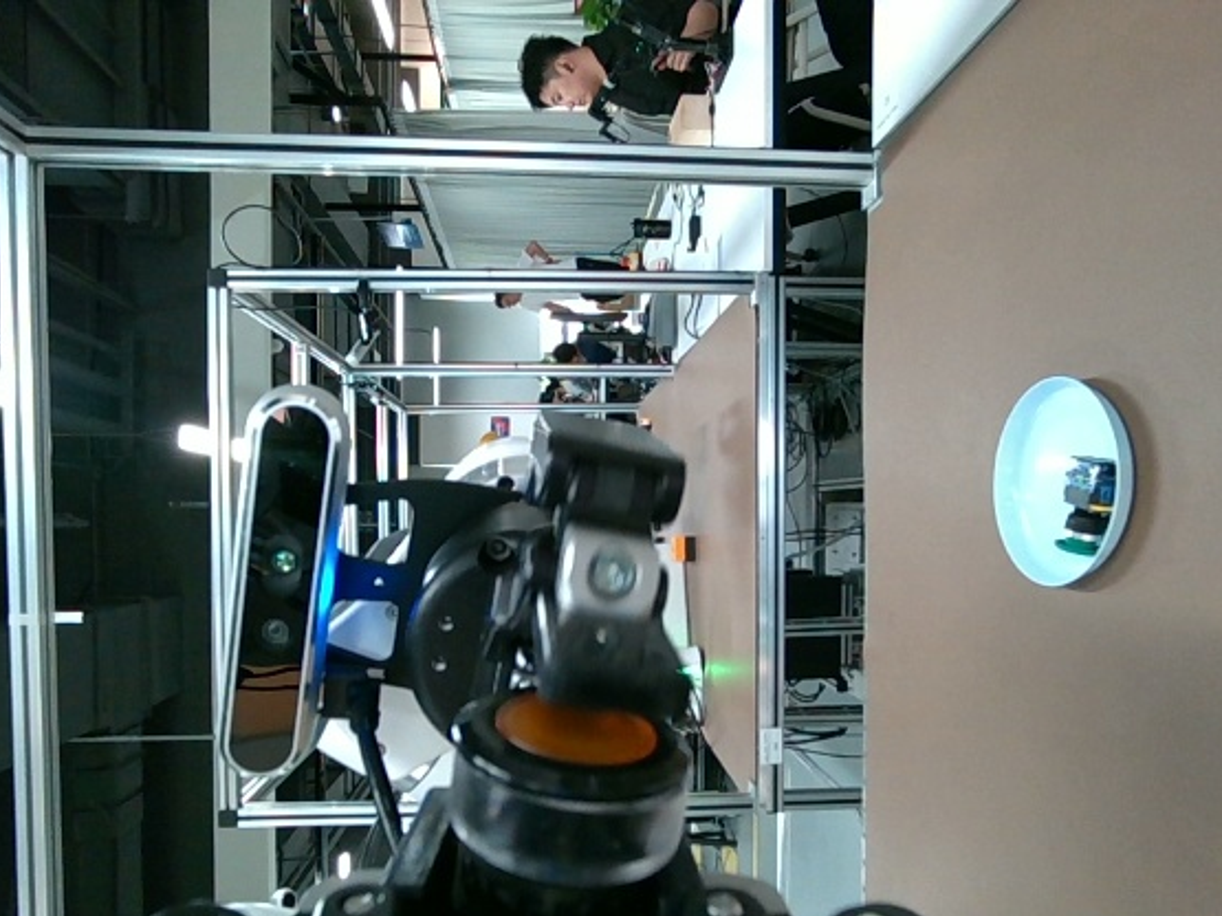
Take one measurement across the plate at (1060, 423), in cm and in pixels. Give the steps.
Physical span ≈ 18.1 cm
Edges: (1063, 377), (1063, 584)
Span in pixels = 584 - 377 = 207 px
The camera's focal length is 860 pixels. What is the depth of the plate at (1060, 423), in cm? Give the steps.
Depth = focal length × physical span / span in pixels = 860 × 18.1 / 207 = 75.2 cm
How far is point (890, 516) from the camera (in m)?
1.154
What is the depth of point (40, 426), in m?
1.163
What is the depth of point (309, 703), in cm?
26.4
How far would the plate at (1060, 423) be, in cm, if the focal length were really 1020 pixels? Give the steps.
Depth = focal length × physical span / span in pixels = 1020 × 18.1 / 207 = 89.2 cm
